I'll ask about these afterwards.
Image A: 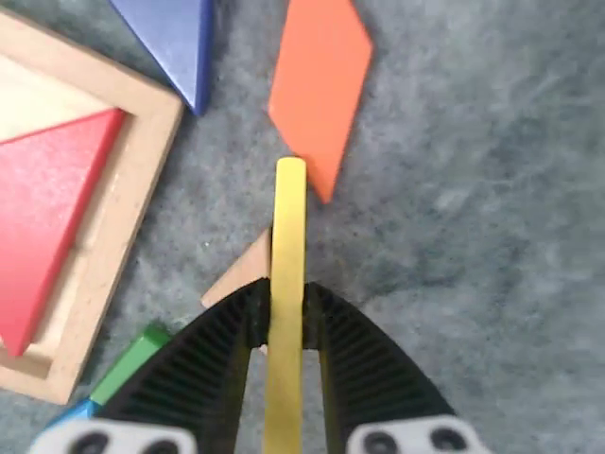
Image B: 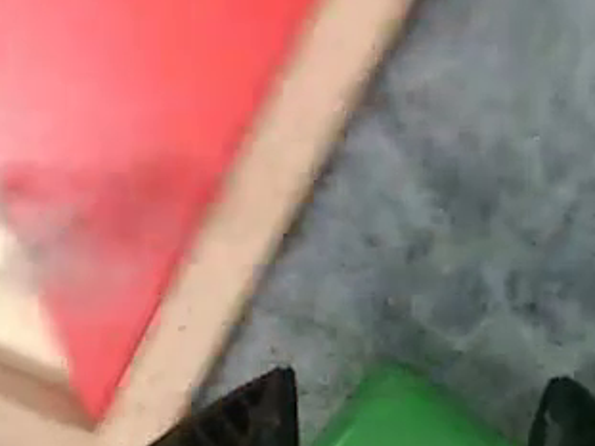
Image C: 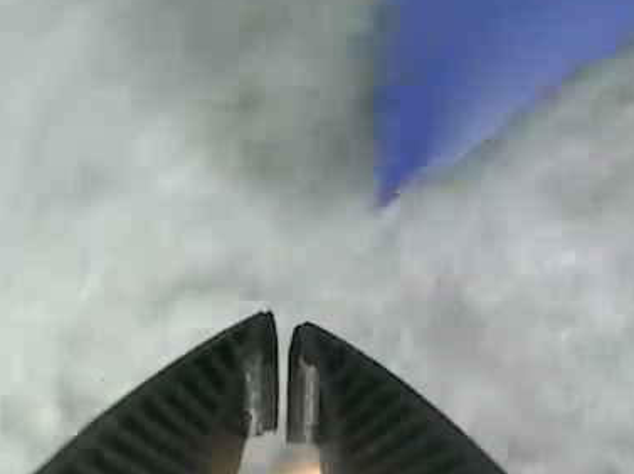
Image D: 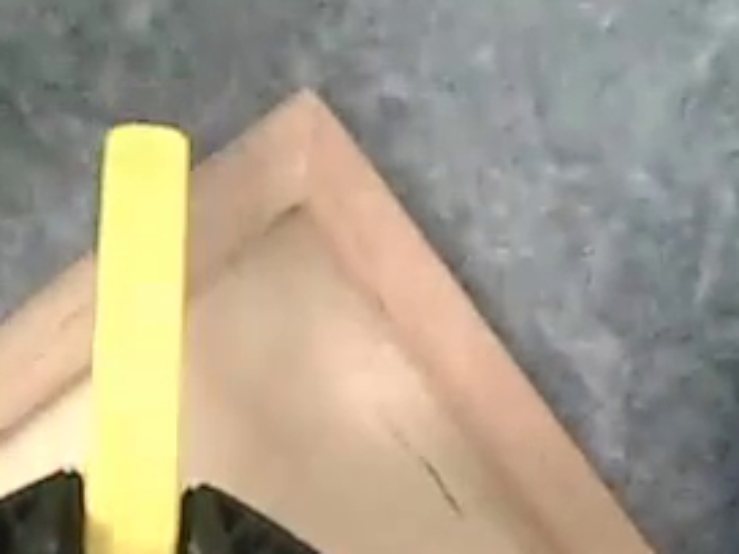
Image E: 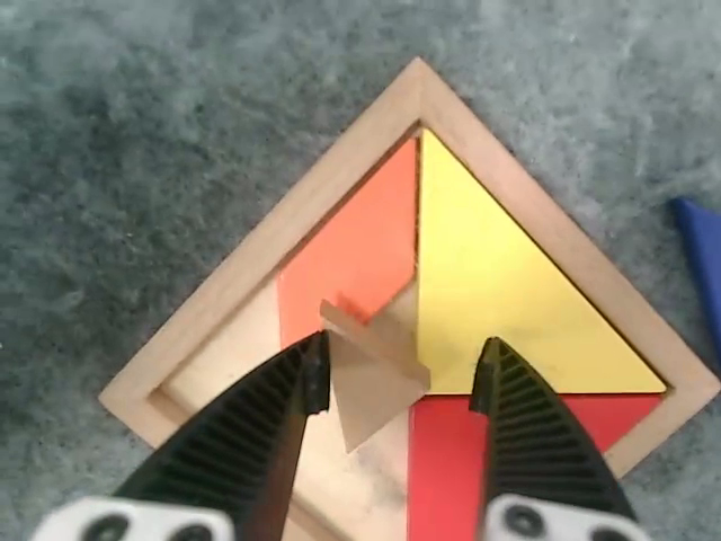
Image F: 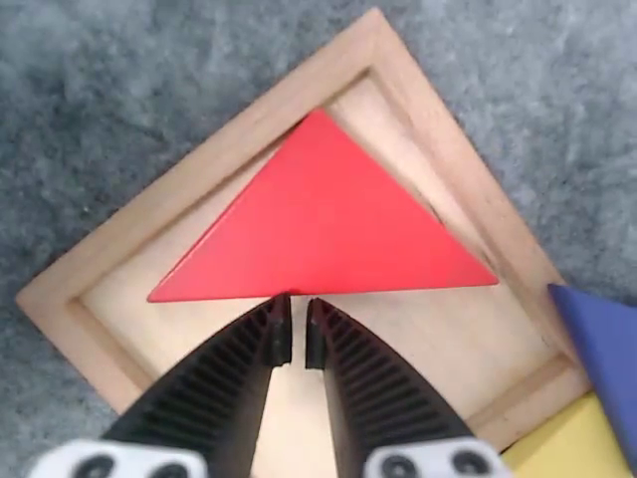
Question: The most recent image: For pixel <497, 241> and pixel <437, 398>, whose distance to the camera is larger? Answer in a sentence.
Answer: Pixel <497, 241> is the more distant one.

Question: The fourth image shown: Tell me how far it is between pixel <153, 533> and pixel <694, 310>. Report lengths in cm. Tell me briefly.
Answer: 8.9 centimetres

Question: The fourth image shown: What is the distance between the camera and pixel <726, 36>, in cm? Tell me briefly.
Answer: About 17.6 centimetres from the camera.

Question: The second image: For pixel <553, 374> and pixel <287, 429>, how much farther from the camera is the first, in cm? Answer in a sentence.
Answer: I'd say 2.0 centimetres.

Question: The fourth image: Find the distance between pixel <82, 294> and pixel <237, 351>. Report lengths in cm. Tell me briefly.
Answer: Roughly 2.2 centimetres.

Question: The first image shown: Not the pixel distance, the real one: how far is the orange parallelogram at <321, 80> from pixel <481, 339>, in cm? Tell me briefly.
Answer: About 11.3 centimetres.

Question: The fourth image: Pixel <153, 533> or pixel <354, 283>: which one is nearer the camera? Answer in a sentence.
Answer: Pixel <153, 533> is closest.

